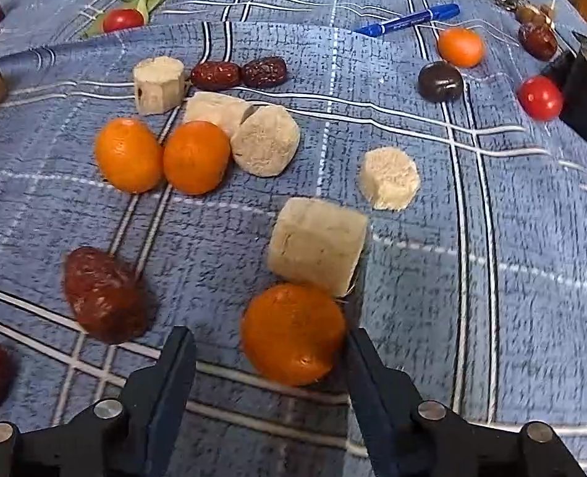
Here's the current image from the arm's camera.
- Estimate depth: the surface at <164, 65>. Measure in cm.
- 19.5 cm
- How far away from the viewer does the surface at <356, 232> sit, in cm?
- 12.7 cm
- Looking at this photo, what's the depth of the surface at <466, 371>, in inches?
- 5.0 in
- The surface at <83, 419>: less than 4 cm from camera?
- no
